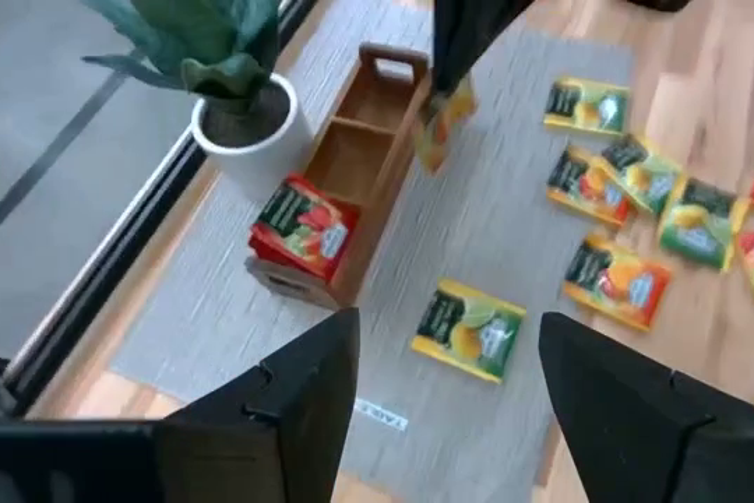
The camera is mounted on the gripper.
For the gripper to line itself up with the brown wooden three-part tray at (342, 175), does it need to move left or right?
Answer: left
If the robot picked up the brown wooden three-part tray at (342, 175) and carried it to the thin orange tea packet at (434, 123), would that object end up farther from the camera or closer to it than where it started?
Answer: closer
